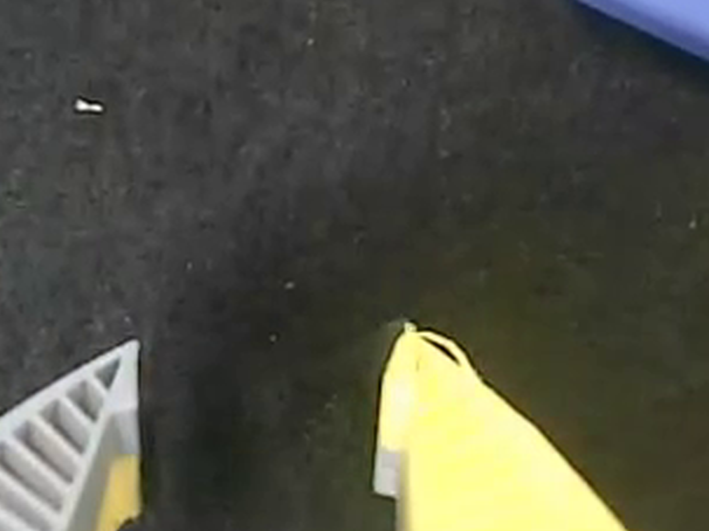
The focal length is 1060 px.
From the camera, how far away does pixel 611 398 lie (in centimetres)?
14.4

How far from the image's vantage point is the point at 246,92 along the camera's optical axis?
13.3cm

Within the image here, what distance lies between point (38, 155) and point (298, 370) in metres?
0.043

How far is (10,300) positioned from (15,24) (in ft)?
0.115

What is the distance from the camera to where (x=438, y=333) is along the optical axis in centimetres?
14.0

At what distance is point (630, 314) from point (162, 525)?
0.066 metres

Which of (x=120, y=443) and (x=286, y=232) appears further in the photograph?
(x=286, y=232)

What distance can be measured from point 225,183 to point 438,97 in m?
0.029

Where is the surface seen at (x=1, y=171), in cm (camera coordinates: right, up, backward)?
(-4.4, 1.2, -12.9)

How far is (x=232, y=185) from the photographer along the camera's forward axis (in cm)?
13.4

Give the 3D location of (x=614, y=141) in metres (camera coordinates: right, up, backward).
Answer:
(0.032, 0.016, -0.140)

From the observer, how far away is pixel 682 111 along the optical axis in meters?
0.141

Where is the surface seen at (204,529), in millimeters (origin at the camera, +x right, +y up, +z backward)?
(-19, -34, -139)

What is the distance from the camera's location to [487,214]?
0.139 metres

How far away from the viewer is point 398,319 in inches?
5.47

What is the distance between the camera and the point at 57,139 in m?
0.130

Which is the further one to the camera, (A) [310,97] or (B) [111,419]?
(A) [310,97]

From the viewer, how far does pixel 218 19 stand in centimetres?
13.1

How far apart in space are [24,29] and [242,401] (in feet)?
0.180

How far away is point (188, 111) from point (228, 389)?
3.6 cm
